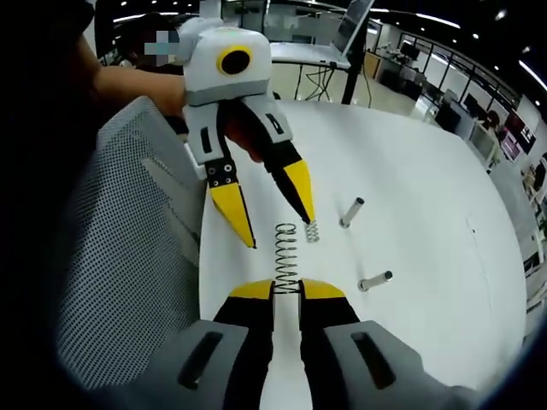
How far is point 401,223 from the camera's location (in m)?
0.259

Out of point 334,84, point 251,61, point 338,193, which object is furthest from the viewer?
point 334,84

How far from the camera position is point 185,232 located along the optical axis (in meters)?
0.254

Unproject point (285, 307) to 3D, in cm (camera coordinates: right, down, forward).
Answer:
(0.5, 12.1, 18.4)

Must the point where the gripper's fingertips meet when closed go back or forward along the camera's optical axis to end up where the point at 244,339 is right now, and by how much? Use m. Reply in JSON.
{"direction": "back", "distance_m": 0.076}

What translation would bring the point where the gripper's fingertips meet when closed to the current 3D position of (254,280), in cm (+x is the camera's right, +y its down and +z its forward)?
(-3.6, 3.1, 7.5)

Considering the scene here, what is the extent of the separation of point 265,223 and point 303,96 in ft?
7.528

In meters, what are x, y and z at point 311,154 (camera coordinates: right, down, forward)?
(0.059, -0.093, 0.338)

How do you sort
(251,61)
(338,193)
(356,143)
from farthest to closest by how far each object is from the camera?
1. (356,143)
2. (338,193)
3. (251,61)

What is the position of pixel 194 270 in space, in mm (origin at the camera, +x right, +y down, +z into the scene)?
(-134, 105, 244)

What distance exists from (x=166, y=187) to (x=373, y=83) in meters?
5.115

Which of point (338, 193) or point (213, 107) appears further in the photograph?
point (338, 193)

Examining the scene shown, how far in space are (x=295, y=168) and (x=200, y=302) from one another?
0.187 meters

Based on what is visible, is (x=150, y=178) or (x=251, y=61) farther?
(x=150, y=178)

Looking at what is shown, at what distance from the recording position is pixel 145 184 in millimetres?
181

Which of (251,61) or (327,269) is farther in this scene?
(327,269)

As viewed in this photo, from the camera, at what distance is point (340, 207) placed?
0.270m

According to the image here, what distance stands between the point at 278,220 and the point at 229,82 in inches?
7.25

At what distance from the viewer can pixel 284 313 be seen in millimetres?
180

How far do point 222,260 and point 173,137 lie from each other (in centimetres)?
18.9

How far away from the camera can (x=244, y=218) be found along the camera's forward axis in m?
0.125

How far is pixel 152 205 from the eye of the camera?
191 millimetres

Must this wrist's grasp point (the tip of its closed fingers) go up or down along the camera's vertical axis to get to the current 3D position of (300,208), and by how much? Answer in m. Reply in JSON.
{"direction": "up", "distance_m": 0.057}

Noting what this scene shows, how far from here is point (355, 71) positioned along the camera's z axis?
47.4 centimetres

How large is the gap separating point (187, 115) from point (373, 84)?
503.1 centimetres

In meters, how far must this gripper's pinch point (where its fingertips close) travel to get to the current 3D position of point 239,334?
0.077

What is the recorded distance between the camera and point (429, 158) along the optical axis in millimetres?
392
